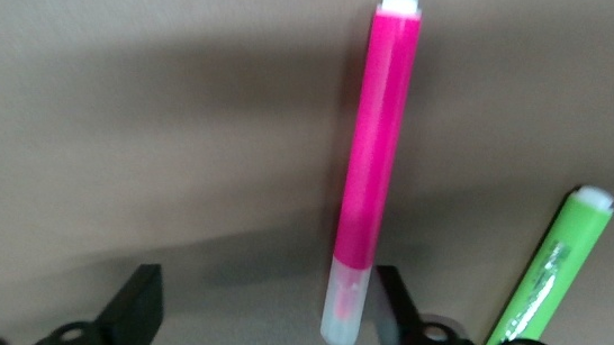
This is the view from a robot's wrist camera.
If the arm jogs its gripper a bit to the left in the camera image, does that move it away from or toward the lime-green marker @ (580,221)?
Options: toward | away from

away from

Suppose the lime-green marker @ (580,221) stays put and the gripper edges right from the camera's view. Does the gap between them shrink?
Options: no | yes

yes

If the robot collected items in top-down order as shown in the photo, which of the pink marker @ (398,17) or the lime-green marker @ (580,221) would be collected later?
Options: the lime-green marker | the pink marker

the lime-green marker

Scanning the photo bottom row first and moving up, which gets encountered earlier, the lime-green marker @ (580,221) or the pink marker @ (398,17)?
Options: the lime-green marker | the pink marker

the lime-green marker

